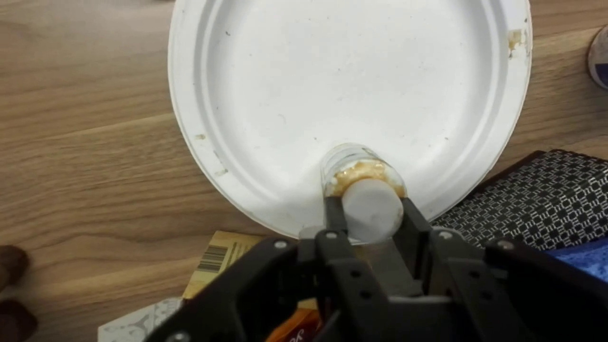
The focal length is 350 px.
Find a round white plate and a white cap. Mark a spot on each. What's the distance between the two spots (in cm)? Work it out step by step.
Round white plate: pixel (342, 85), depth ≈ 22.9 cm
White cap: pixel (373, 208), depth ≈ 15.3 cm
Gap in the image plane ≈ 7.4 cm
Depth gap = 22.9 − 15.3 = 7.6 cm
Total distance = √(gap in the image plane² + depth gap²) = √(7.4² + 7.6²) = 10.6 cm
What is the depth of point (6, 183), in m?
0.24
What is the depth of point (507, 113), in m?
0.22
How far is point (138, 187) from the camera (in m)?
0.24
